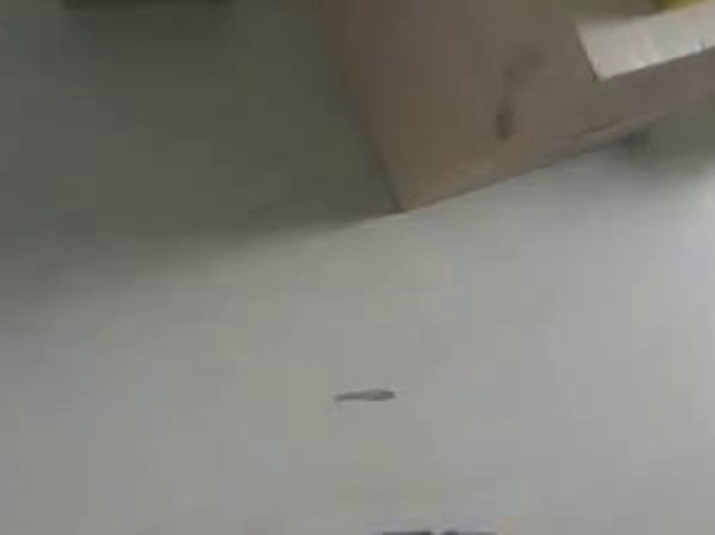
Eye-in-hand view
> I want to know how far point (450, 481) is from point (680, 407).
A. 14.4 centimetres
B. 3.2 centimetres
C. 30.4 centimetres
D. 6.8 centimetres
D
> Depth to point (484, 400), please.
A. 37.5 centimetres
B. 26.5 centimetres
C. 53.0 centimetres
B
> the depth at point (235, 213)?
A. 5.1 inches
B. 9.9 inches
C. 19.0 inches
B
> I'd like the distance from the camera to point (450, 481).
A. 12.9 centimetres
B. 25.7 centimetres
B
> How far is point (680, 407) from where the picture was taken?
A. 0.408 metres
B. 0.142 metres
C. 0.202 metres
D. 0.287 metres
D
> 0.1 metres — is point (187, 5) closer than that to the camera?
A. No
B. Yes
A
